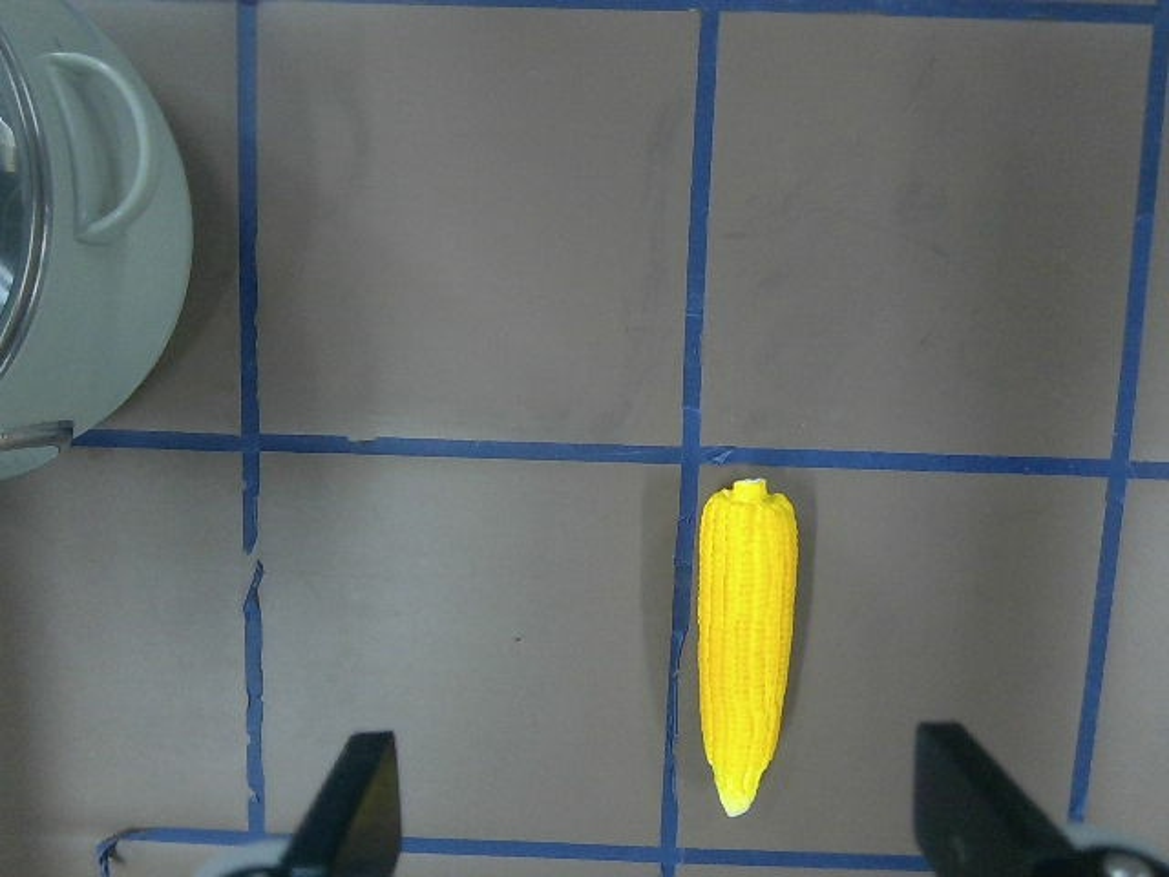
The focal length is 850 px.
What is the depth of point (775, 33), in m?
0.436
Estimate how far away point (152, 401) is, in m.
0.465
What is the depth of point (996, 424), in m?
0.460
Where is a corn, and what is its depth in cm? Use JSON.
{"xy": [749, 543], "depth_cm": 42.5}
